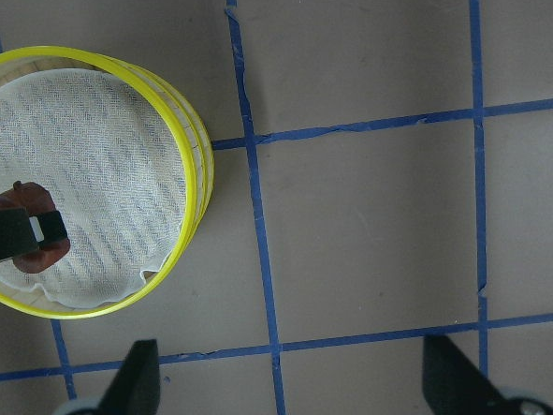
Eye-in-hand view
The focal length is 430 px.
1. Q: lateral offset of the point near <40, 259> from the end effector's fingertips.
Best guess: 15.7 centimetres left.
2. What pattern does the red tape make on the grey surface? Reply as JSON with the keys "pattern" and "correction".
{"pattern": "grid", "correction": "The tape is blue, not red."}
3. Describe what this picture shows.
A round container with a yellow rim and a pale cloth lining sits on a grey surface marked with lines of tape, with a reddish-brown object and a black mechanical part over the cloth.
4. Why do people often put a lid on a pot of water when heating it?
So it boils faster.
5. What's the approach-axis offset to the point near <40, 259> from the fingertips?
I'd say 13.2 centimetres.
